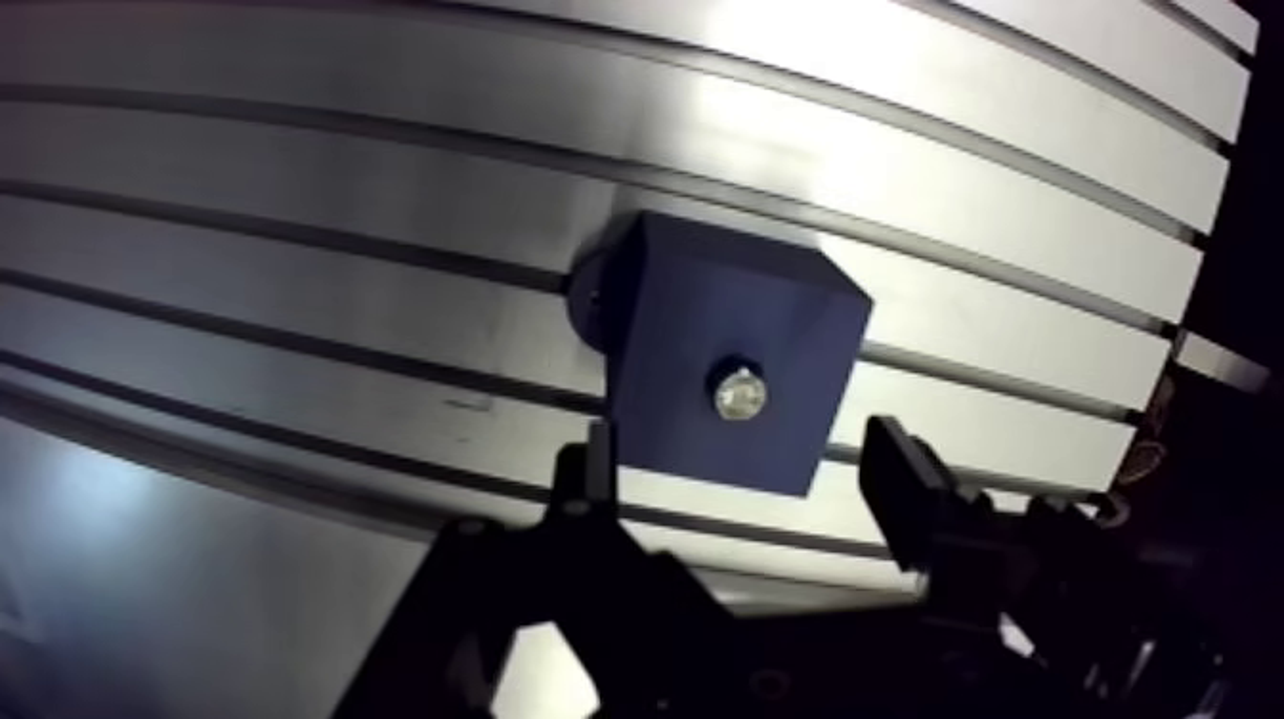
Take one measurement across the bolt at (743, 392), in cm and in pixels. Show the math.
True span ≈ 1.7 cm
Opposite edges: (720, 416), (759, 377)
Apparent span = √((759 - 720)² + (416 - 377)²) = 55 px
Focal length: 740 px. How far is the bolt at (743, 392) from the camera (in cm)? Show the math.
Depth = focal length × true span / apparent span = 740 × 1.7 / 55 = 22.9 cm
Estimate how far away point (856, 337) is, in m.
0.226
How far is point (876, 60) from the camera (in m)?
0.256
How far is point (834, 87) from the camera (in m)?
0.269
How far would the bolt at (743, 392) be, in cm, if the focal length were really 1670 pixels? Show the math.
Depth = focal length × true span / apparent span = 1670 × 1.7 / 55 = 51.6 cm
